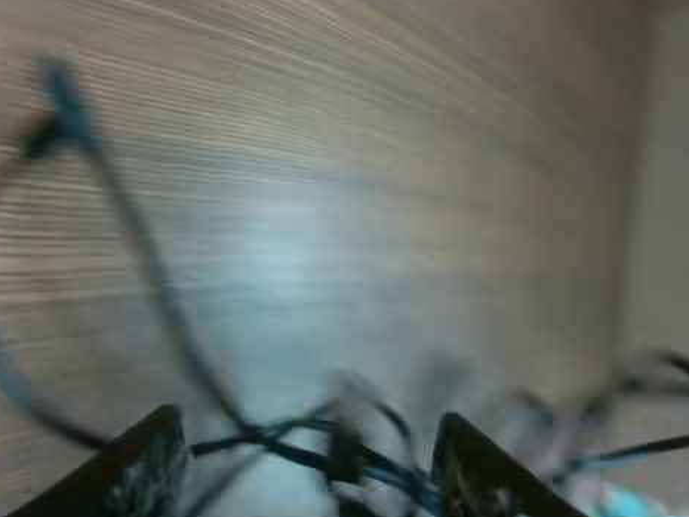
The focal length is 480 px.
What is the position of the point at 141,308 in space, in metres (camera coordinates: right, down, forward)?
(-0.081, 0.020, 0.186)

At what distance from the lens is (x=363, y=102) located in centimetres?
27.5

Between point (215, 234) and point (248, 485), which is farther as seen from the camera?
point (248, 485)

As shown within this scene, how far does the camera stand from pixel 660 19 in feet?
2.58

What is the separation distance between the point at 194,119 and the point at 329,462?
205 millimetres

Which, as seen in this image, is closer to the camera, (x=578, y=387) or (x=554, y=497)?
(x=554, y=497)

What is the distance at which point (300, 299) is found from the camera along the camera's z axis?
0.826 ft

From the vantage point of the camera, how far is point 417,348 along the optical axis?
342 millimetres

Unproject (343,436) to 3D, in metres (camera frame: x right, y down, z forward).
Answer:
(-0.001, 0.107, 0.289)

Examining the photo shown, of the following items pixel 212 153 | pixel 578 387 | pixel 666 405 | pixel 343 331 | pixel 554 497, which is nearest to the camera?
pixel 554 497

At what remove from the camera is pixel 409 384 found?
1.114 feet

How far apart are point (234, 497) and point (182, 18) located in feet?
0.71

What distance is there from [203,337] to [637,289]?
32.51 inches

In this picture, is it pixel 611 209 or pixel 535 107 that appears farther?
pixel 611 209

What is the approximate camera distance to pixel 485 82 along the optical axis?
379 millimetres

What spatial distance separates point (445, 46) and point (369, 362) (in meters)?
0.22

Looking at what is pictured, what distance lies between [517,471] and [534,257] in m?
0.45

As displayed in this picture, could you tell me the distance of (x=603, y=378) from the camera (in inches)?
29.37

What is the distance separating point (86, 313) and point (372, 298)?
16.9cm

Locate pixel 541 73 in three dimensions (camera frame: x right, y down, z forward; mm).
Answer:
(184, -173, 460)

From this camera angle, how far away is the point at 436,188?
340mm

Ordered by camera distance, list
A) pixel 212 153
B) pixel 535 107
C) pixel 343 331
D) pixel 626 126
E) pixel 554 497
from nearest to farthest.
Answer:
pixel 554 497 < pixel 212 153 < pixel 343 331 < pixel 535 107 < pixel 626 126

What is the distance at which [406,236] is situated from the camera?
0.32 metres
